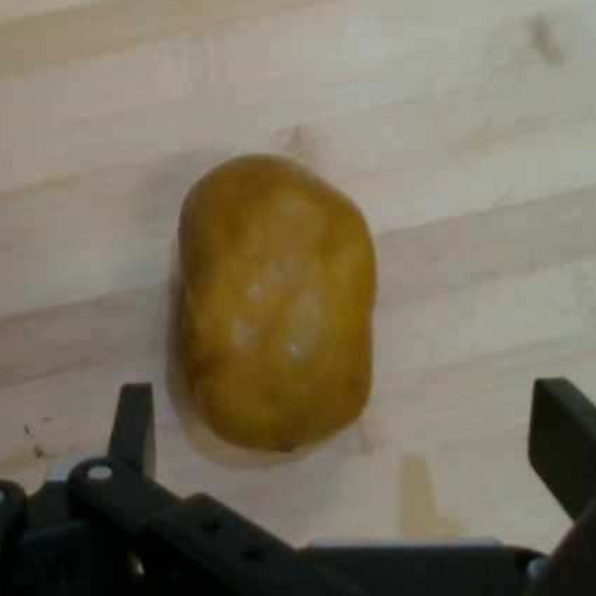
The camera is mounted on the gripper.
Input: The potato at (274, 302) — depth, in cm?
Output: It's 23.4 centimeters away.
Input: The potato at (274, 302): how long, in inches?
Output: About 3.5 inches.
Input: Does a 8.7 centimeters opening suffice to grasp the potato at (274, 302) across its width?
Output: Yes.
